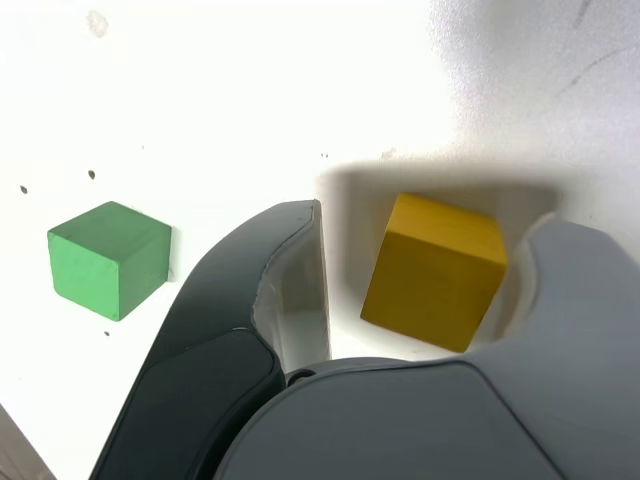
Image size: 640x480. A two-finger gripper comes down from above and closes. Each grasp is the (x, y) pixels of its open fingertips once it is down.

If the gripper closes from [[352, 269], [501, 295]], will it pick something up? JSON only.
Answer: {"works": true}

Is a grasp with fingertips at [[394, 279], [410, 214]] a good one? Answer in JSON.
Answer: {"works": false, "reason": "too_narrow"}

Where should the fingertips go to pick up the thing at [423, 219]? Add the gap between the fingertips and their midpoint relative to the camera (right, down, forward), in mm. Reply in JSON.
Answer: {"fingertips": [[357, 233], [511, 280]], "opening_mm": 64, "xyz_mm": [47, 7, 159]}

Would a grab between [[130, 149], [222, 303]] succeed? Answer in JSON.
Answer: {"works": false, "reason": "slips"}

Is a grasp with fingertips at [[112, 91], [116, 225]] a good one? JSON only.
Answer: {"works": false, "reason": "finger_hits_object"}

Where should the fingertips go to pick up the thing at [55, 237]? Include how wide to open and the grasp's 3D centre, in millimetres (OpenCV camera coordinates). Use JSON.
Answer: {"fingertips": [[83, 172], [171, 314]], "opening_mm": 89, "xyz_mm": [-101, 4, 209]}

